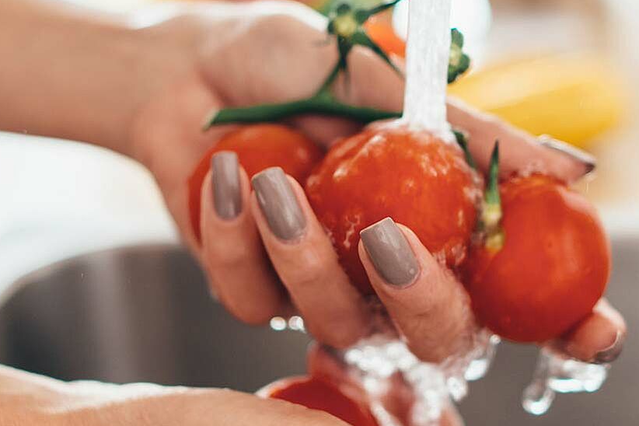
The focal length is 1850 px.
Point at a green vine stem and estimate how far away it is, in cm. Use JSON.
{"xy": [323, 95], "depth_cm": 58.4}
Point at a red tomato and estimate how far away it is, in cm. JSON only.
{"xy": [395, 192], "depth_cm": 51.4}
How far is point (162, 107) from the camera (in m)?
0.655
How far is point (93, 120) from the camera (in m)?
0.677
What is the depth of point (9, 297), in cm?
75.5
